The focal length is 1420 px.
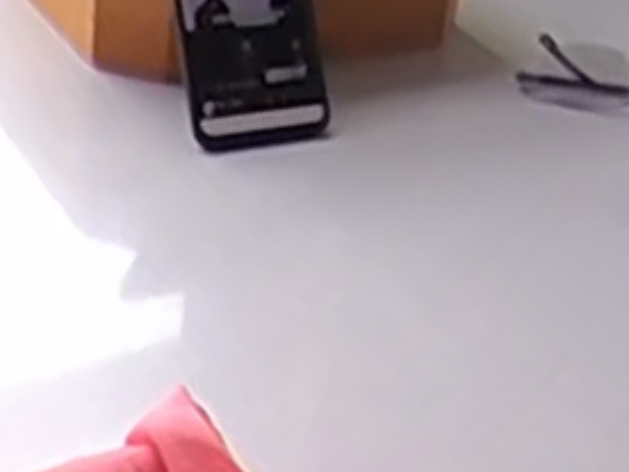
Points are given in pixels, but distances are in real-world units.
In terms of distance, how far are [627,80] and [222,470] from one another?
460mm

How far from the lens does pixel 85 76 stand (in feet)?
2.597

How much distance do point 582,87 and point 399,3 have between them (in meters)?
0.118

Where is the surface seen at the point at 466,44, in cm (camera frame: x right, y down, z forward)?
(9.2, -11.8, 88.2)

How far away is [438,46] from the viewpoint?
0.875 metres

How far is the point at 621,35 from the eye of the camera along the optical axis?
107.3 cm

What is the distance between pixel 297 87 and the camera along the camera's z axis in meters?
0.736

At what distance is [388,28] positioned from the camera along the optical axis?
86.9cm

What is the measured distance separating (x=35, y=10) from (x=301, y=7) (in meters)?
0.204

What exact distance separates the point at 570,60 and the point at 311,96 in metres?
0.174

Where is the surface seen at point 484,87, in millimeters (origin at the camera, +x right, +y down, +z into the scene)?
(97, -86, 835)

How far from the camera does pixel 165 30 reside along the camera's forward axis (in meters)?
0.729

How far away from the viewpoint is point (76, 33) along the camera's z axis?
794 millimetres

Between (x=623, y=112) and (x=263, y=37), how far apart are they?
0.759 feet

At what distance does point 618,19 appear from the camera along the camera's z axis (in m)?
1.061

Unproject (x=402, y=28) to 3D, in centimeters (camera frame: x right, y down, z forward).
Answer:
(5.3, -12.6, 86.7)

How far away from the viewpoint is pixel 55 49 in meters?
0.816
